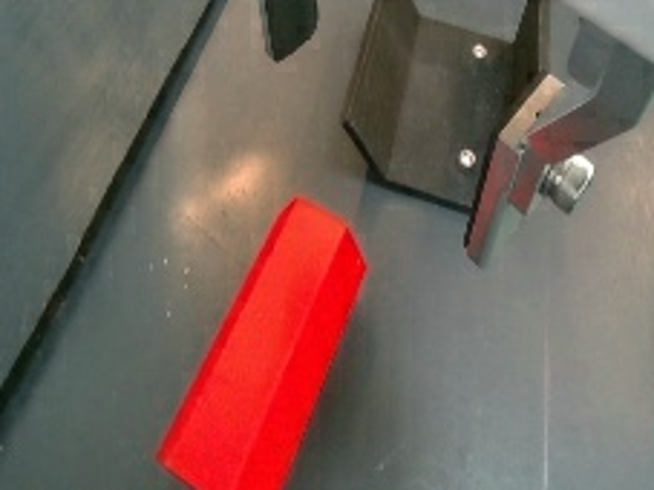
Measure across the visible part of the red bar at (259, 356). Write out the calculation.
Physical size: about 4.6 cm
Edges: (217, 335), (320, 387)
Apparent size = sqrt((320 - 217)^2 + (387 - 335)^2) = 115 px
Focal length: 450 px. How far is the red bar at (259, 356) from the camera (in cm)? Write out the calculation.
Distance = focal length * physical size / apparent size = 450 * 4.6 / 115 = 18.0 cm
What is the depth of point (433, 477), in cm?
20.6
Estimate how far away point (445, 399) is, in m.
0.222
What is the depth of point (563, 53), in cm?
33.8
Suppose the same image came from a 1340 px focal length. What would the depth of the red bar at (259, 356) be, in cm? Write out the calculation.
Distance = focal length * physical size / apparent size = 1340 * 4.6 / 115 = 53.6 cm
